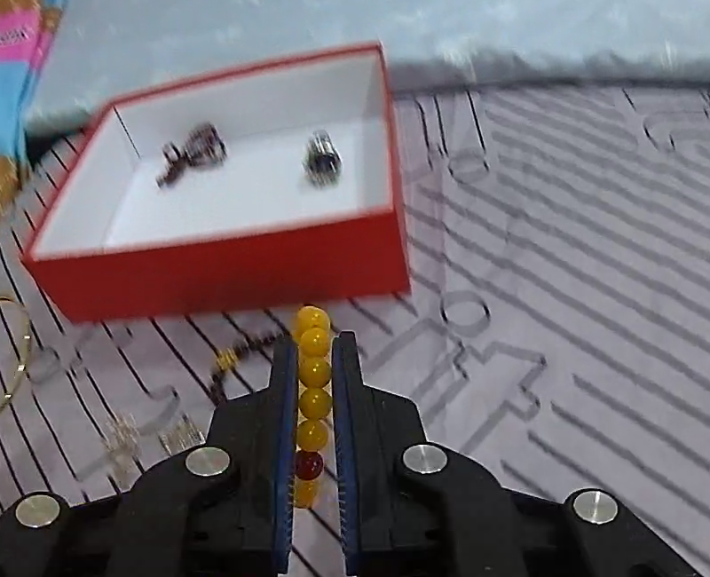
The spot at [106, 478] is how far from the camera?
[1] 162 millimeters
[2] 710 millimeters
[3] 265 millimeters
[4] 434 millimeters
3
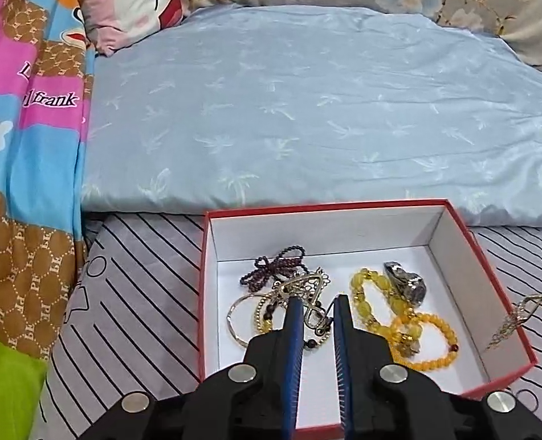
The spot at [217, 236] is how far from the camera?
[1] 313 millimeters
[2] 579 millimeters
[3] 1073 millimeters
1
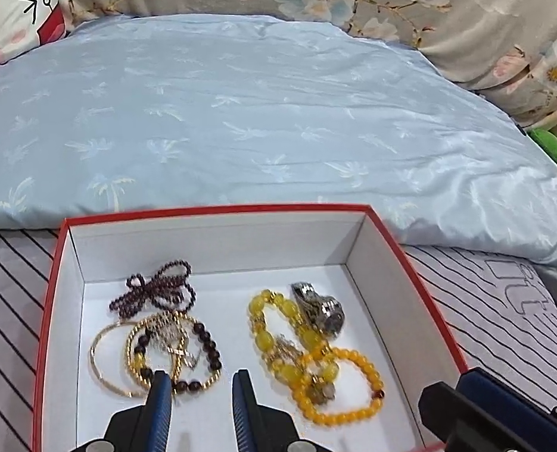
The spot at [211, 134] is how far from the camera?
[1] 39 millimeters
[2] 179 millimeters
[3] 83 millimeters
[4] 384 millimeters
4
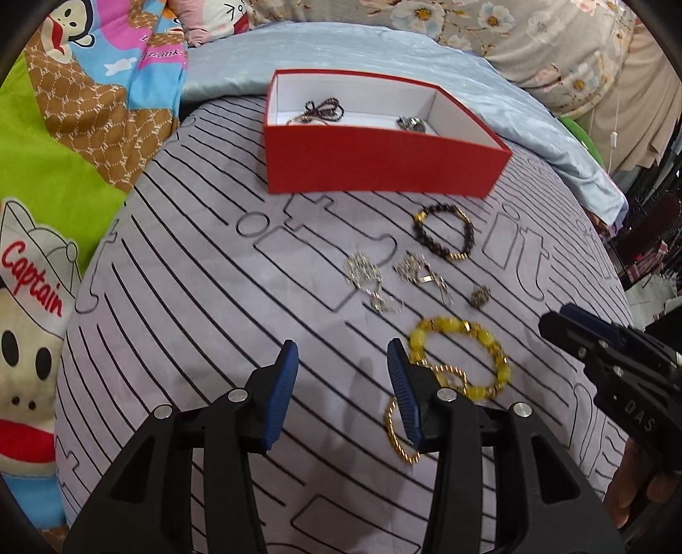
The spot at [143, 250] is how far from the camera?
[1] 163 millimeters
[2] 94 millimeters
1
